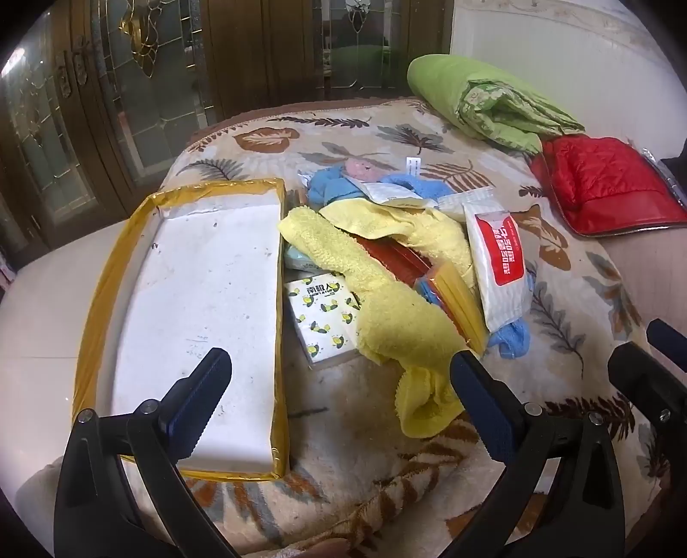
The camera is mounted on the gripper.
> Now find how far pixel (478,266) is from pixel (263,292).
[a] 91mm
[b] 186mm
b
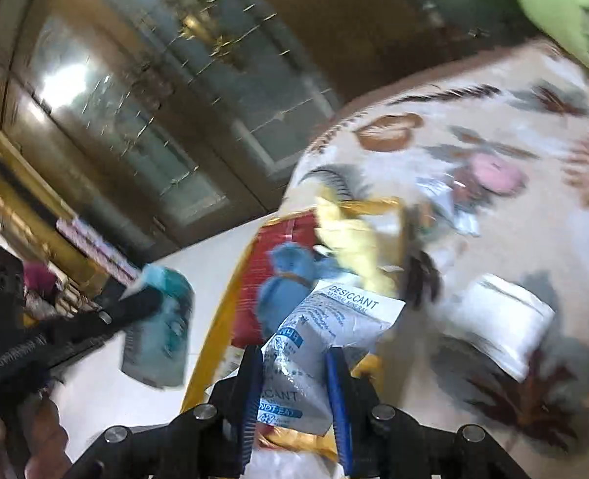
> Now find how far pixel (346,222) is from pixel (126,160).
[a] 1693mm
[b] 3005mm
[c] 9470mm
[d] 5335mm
a
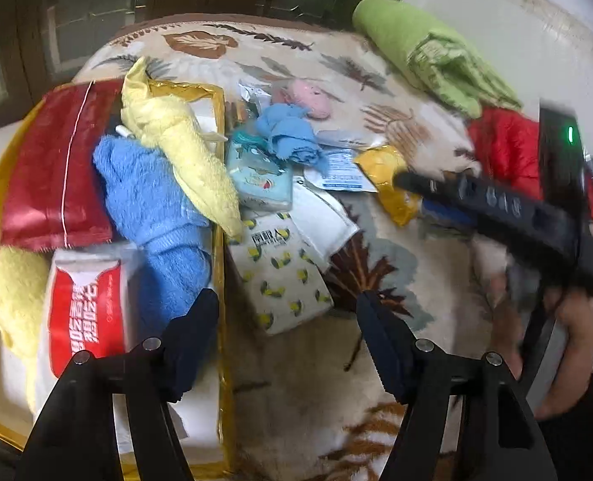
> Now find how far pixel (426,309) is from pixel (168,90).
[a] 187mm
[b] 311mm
b
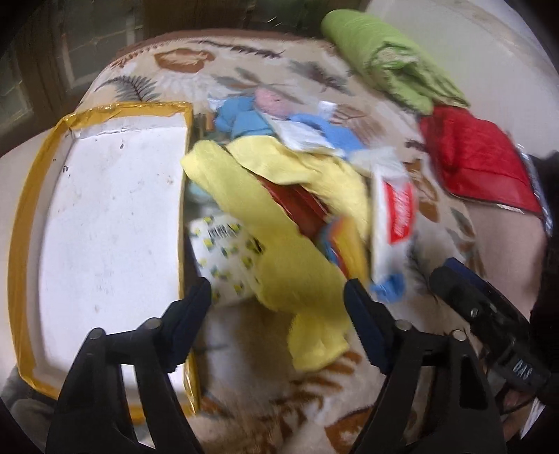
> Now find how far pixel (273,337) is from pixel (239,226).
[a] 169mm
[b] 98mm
b
